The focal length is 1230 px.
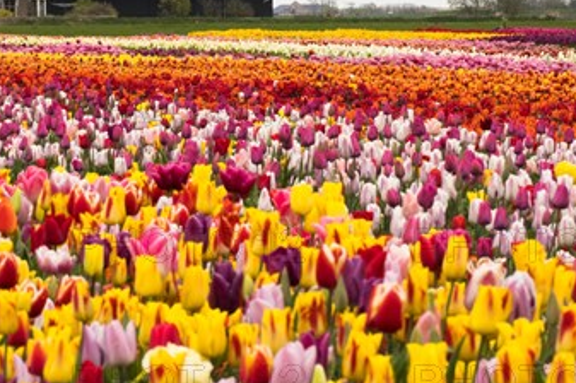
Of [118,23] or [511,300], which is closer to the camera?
[511,300]

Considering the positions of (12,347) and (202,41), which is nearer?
(12,347)

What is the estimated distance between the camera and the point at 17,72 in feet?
54.3

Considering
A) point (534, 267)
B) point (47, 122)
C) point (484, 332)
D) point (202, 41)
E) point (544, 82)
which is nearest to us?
point (484, 332)

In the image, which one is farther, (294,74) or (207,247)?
(294,74)

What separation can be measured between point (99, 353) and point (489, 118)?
22.8 ft

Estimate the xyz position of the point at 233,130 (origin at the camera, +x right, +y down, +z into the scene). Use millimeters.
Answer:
(-402, -446, 9037)

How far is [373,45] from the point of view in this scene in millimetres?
29966

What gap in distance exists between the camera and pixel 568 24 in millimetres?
57950

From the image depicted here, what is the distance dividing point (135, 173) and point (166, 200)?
112cm

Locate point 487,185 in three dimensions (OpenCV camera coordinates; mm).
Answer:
(941, -29, 5852)

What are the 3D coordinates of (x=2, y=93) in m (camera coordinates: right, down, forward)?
(-2.96, -1.02, 12.68)

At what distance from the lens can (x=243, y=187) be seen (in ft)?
15.4

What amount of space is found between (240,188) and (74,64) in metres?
15.6

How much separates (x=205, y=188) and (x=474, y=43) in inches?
1080

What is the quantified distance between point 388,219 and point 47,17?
56.6 metres

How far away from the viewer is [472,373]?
3.26 m

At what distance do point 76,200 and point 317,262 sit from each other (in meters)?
1.48

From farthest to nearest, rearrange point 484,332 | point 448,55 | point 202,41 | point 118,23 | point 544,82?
point 118,23
point 202,41
point 448,55
point 544,82
point 484,332

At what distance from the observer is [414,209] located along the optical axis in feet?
16.0

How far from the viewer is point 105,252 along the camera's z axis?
408 cm

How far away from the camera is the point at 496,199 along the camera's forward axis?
5860 mm

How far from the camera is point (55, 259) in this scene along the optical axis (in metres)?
3.82
